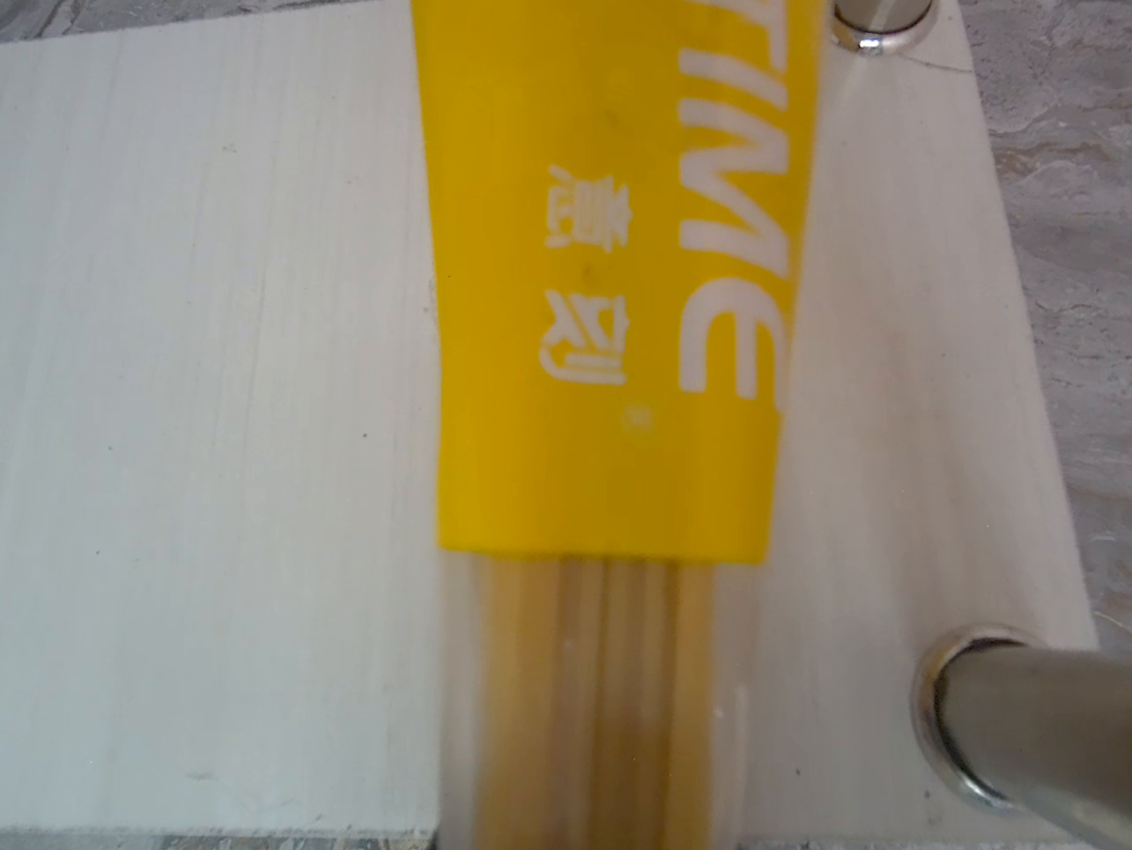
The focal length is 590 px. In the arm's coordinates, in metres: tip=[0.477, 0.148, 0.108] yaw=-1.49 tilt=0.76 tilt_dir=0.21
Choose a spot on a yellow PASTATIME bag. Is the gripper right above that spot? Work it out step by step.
Yellow PASTATIME bag: pixel (616, 41)
Spot straight below the gripper: (575, 740)
Error right in the picture ≈ 0.012 m
Error up in the picture ≈ 0.079 m
Picture right, in the arm's axes = (cos(yaw), sin(yaw)) = (cos(-1.49), sin(-1.49)) = (0.081, -0.997)
Picture up, in the arm's axes = (-sin(yaw), cos(yaw)) = (0.997, 0.081)
Move = error right × picture right + error up × picture up = 0.012 × (0.081, -0.997) + 0.079 × (0.997, 0.081) = (0.080, -0.006) m
Goal = tip + move = (0.477, 0.148) + (0.080, -0.006) = (0.557, 0.142) m
Length of the move = √(0.080² + (-0.006)²) = 0.080 m
Lined up (within 0.02 m)? 0.080 ≥ 0.02, so no
